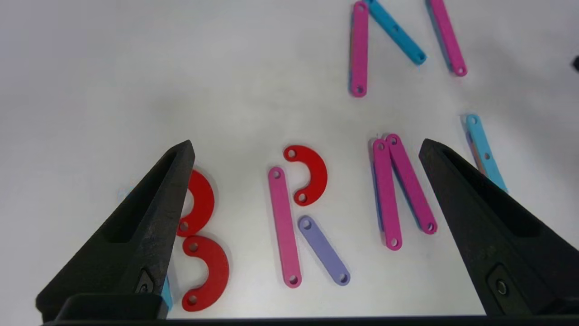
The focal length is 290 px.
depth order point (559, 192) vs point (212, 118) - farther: Point (559, 192).
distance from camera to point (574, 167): 429 mm.
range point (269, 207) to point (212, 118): 115 mm.
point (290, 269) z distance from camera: 307 mm.
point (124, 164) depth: 291 mm.
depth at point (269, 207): 318 mm.
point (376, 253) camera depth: 338 mm.
